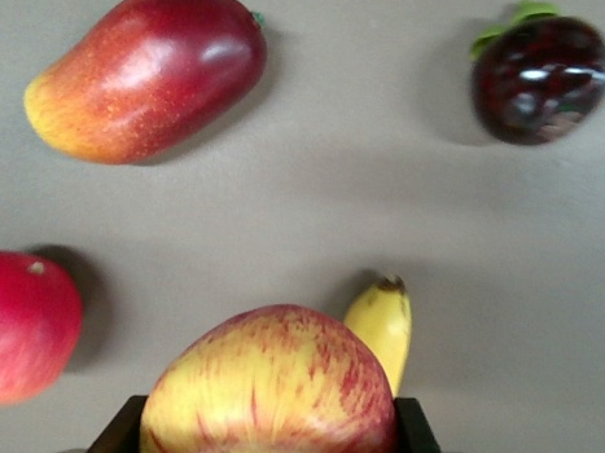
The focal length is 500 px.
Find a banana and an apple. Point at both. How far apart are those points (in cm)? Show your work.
Banana: at (380, 317), depth ~ 25.9 cm
Apple: at (267, 427), depth ~ 11.4 cm
Difference in the image plane ~ 4.8 cm
Depth difference = 25.9 - 11.4 = 14.5 cm
Distance = sqrt(difference in the image plane**2 + depth difference**2) = sqrt(4.8**2 + 14.5**2) = 15.3 cm
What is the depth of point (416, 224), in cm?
28.3
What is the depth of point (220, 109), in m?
0.24
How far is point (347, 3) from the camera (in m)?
0.26
